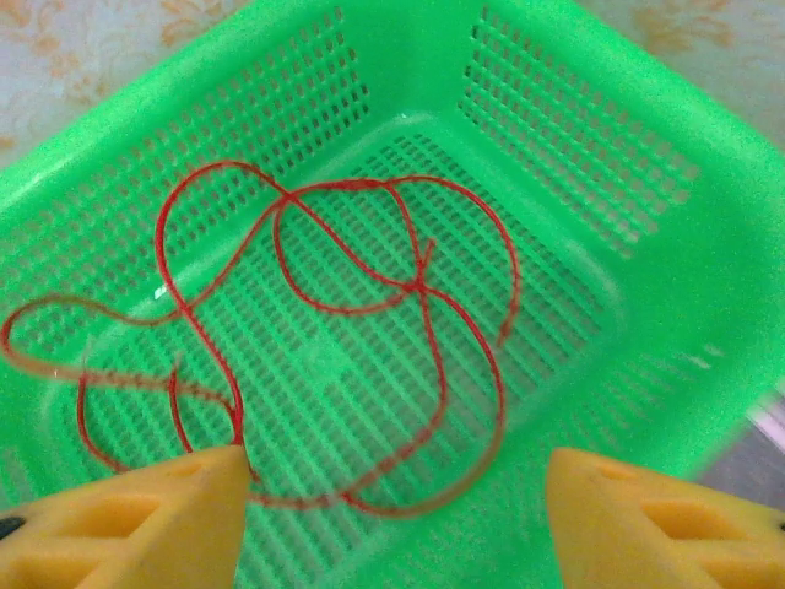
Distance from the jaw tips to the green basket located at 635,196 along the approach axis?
14.9 cm
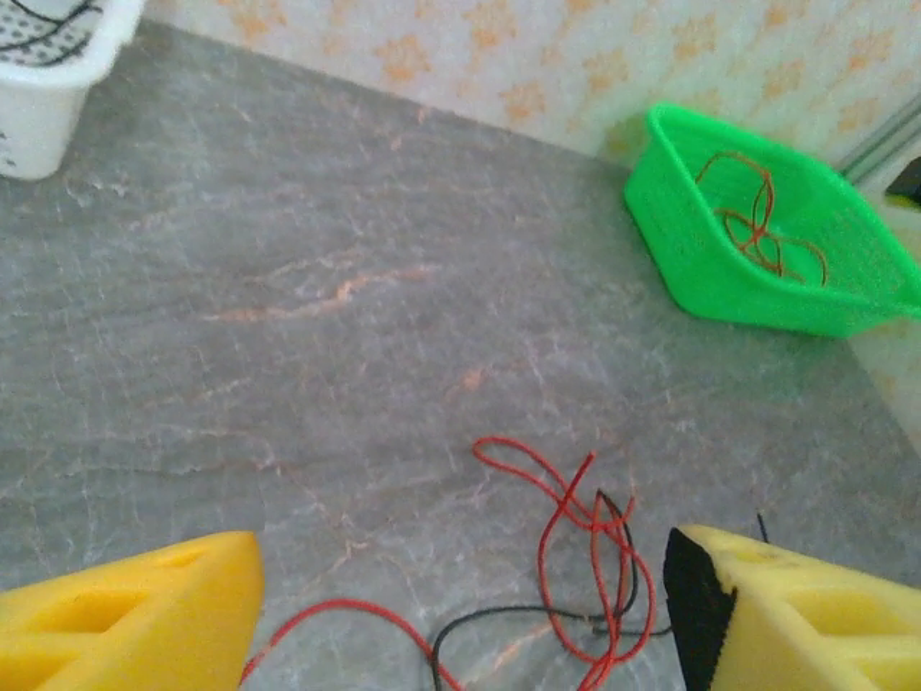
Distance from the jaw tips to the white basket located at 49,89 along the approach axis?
22.8 cm
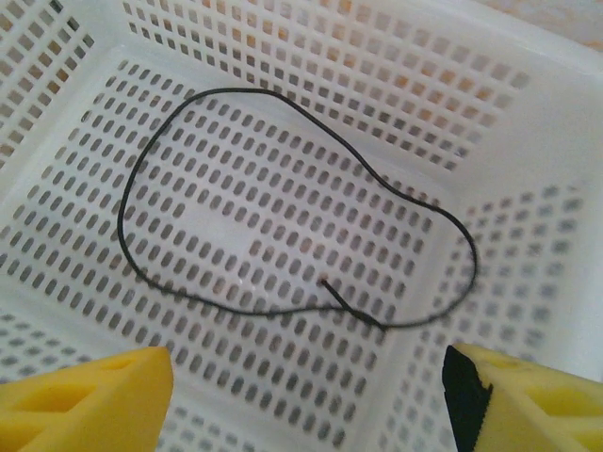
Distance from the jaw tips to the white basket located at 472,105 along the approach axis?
14.2 cm
